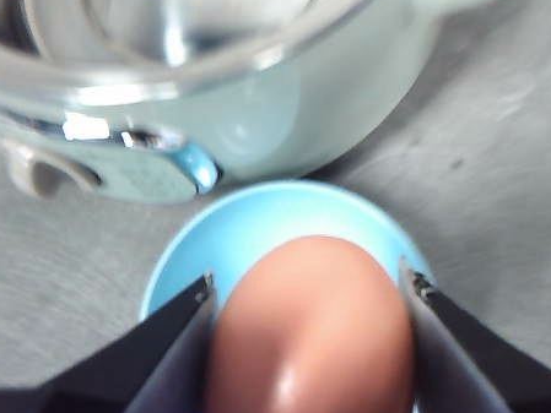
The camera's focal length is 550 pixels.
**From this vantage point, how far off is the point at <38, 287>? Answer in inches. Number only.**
11.9

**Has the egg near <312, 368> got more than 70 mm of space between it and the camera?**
yes

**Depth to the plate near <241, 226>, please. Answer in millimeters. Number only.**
253

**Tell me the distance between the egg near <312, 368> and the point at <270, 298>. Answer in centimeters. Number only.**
1.8

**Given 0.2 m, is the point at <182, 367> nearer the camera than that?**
yes

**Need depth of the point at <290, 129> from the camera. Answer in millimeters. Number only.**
214

